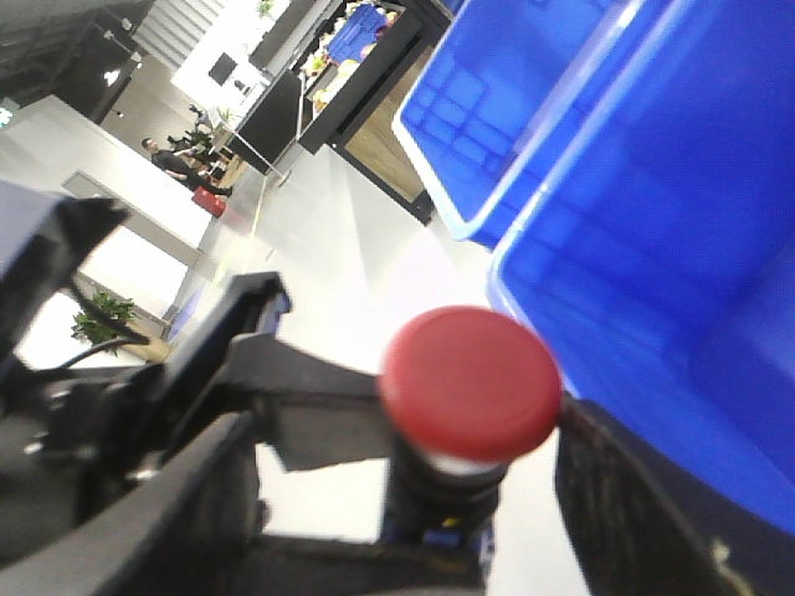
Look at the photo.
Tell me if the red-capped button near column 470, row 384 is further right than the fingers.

Yes

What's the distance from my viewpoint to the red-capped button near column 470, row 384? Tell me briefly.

118 millimeters or so.

